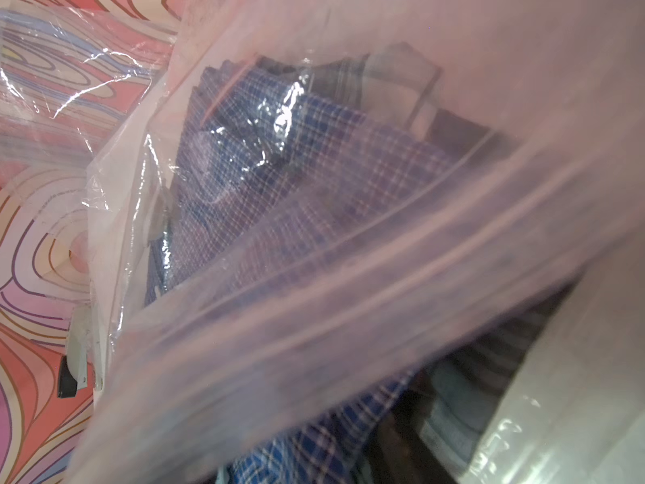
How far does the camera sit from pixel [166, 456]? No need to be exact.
Approx. 0.07 metres.
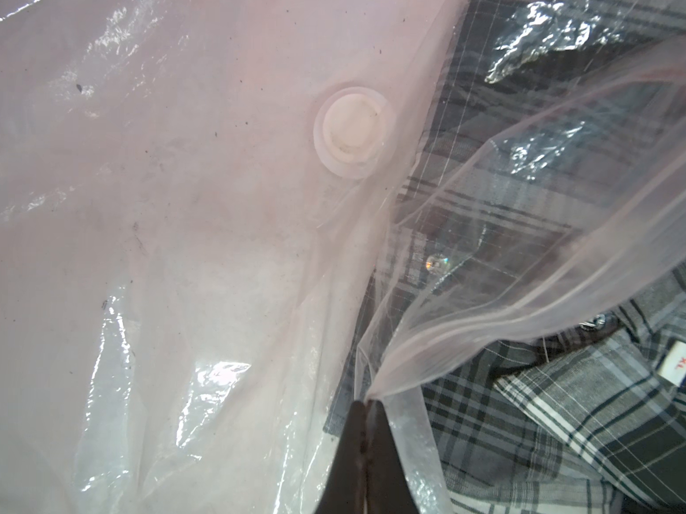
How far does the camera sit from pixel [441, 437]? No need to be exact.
Approx. 0.16 metres.
